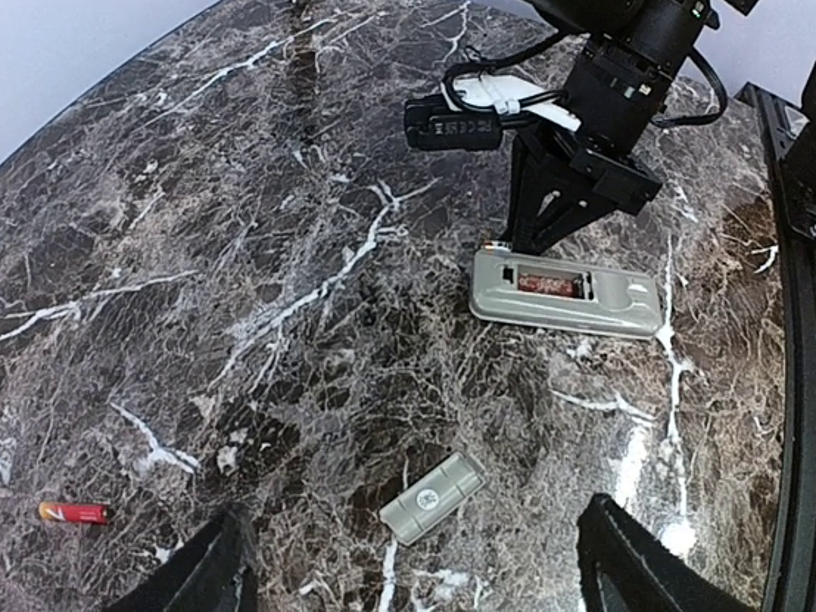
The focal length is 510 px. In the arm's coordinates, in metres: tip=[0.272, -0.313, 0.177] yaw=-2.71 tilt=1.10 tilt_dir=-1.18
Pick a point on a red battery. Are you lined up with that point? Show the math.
Red battery: at (55, 512)
Where the gripper would land if it went straight down: (391, 574)
Offset right in the picture ≈ -0.187 m
Offset up in the picture ≈ 0.007 m
Picture right, in the arm's axes = (cos(yaw), sin(yaw)) = (cos(-2.71), sin(-2.71)) = (-0.908, -0.418)
Picture up, in the arm's axes = (-sin(yaw), cos(yaw)) = (0.418, -0.908)
Move = offset right × picture right + offset up × picture up = -0.187 × (-0.908, -0.418) + 0.007 × (0.418, -0.908) = (0.173, 0.072) m
Goal = tip + move = (0.272, -0.313) + (0.173, 0.072) = (0.445, -0.241) m
Length of the move = √(0.173² + 0.072²) = 0.187 m
Lined up (within 0.02 m)? 0.187 ≥ 0.02, so no
